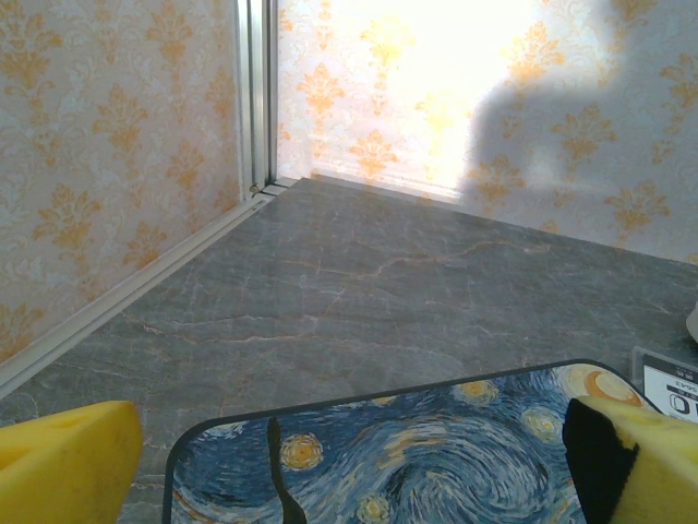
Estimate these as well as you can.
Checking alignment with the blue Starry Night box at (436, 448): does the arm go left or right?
Right
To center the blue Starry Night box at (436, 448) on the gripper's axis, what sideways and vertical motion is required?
Right by 0.028m / down by 0.041m
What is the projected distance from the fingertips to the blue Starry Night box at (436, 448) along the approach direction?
Approximately 0.029m
